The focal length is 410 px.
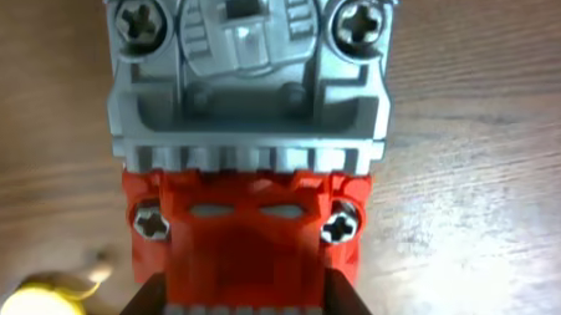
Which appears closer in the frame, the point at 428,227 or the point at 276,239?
the point at 276,239

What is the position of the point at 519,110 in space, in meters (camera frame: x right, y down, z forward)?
(0.117, -0.024, 0.213)

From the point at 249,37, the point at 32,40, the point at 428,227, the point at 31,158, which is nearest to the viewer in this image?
the point at 249,37

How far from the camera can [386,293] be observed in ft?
0.804

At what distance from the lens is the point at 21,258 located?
0.730ft

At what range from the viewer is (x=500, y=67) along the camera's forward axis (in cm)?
20.5

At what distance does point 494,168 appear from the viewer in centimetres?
22.3

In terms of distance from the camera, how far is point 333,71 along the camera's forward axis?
85 mm

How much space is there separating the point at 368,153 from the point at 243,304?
0.041 m

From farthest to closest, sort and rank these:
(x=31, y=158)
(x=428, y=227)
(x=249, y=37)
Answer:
1. (x=428, y=227)
2. (x=31, y=158)
3. (x=249, y=37)

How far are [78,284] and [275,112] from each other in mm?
205

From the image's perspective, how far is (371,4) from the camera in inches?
3.29

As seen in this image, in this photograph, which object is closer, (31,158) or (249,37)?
(249,37)

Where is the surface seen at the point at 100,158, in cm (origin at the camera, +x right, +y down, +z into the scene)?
(-9.6, 0.1, 20.6)

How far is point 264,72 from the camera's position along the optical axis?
8.2 centimetres

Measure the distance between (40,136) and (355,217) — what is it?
177 millimetres

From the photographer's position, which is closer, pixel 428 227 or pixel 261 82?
pixel 261 82

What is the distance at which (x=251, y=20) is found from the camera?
0.257 feet

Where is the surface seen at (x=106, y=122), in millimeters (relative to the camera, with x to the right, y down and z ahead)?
(-91, -18, 202)

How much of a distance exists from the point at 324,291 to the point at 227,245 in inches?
0.87

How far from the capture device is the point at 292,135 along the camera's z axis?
83mm

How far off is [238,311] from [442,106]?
16.4 cm

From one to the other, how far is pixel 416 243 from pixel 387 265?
0.80 inches
